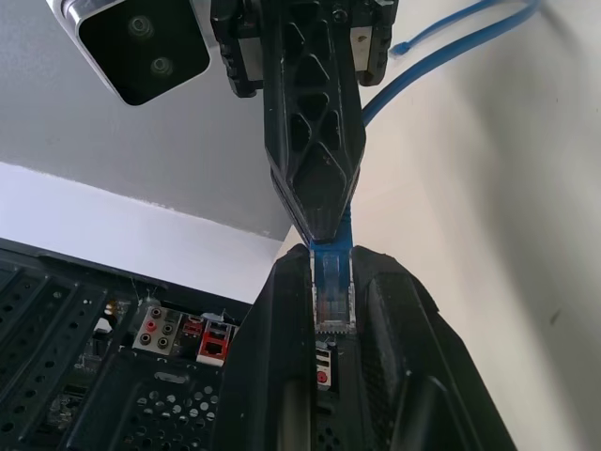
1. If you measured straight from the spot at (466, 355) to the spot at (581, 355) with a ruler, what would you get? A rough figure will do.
Approximately 11 cm.
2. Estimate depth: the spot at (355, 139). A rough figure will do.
Approximately 10 cm.
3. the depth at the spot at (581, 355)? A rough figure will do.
Approximately 13 cm.
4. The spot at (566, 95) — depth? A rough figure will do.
Approximately 17 cm.
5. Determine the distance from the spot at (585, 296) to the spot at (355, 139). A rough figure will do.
Approximately 11 cm.
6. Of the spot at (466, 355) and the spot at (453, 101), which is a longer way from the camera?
The spot at (453, 101).
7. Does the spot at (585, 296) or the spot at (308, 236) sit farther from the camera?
The spot at (585, 296).
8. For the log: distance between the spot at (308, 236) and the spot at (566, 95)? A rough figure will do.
Approximately 16 cm.
